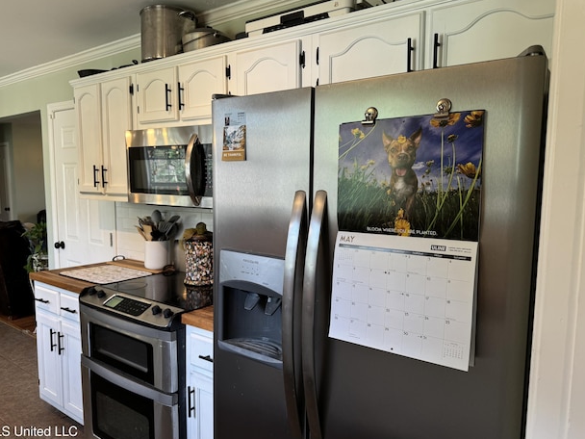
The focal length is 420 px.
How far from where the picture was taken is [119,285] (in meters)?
2.30

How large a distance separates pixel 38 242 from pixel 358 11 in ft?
13.3

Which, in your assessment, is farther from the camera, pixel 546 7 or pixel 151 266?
pixel 151 266

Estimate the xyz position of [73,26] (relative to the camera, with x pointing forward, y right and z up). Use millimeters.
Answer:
(2780, -1457, 1284)

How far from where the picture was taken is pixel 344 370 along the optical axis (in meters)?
1.16

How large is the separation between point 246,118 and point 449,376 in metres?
0.94

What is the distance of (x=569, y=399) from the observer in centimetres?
70

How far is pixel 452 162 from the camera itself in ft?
3.17

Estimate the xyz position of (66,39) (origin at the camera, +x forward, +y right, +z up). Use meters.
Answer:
(3.07, -1.66, 1.32)

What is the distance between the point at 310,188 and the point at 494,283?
0.53 m

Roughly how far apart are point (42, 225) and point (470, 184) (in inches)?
176

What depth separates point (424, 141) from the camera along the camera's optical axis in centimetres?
100

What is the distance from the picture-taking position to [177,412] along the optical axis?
1.84m

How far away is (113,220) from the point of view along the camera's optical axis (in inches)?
128

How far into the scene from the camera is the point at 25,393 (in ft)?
10.0

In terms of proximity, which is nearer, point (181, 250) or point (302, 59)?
point (302, 59)

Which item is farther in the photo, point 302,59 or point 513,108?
point 302,59

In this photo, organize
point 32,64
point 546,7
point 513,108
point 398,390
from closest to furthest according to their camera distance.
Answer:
point 513,108 → point 398,390 → point 546,7 → point 32,64

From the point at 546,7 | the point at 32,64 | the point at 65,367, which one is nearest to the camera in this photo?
the point at 546,7

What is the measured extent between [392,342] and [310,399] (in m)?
0.32

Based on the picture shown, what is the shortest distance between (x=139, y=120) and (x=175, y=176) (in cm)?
51

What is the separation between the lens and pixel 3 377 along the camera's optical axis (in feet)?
10.8

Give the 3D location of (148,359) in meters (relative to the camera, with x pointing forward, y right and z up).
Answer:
(1.88, -0.65, -0.63)
